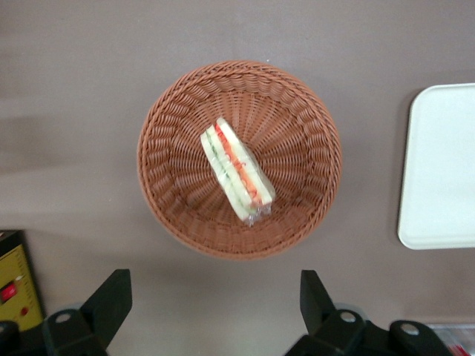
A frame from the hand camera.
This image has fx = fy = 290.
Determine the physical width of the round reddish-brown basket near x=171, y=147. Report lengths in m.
About 0.288 metres.
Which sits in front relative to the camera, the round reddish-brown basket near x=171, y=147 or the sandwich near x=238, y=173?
I'd say the sandwich.
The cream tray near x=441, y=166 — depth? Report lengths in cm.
It's about 45.3 centimetres away.
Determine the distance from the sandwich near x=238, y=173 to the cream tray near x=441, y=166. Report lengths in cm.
Roughly 33.3 centimetres in a straight line.
